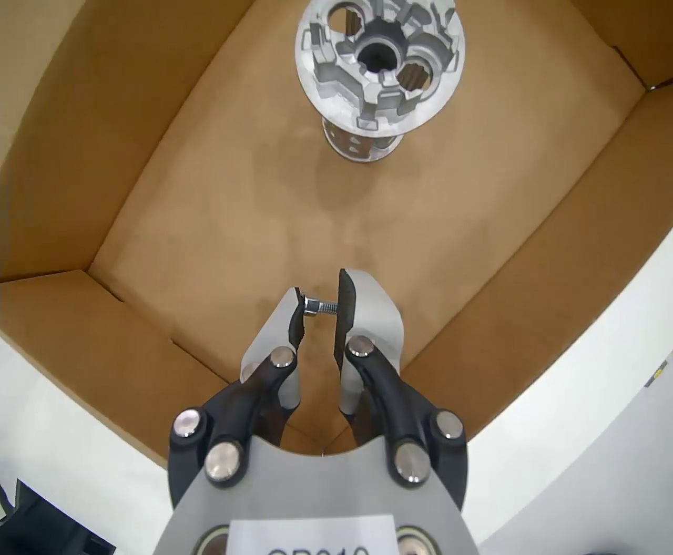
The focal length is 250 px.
range to the spot at [277, 275] = 14.7 centimetres
farther object (the spot at [110, 303] | the spot at [60, 422]) = The spot at [60, 422]
distance to the spot at [305, 269] minus distance to the spot at [117, 23] = 6.6 centimetres
lens-to-spot at [292, 56] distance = 12.4 centimetres
the spot at [196, 168] depth (from camera) = 13.8 centimetres
direct distance the spot at [60, 422]–the spot at [196, 168] = 23.3 centimetres
true distance the spot at [117, 23] to the spot at [110, 303] = 14.4 centimetres
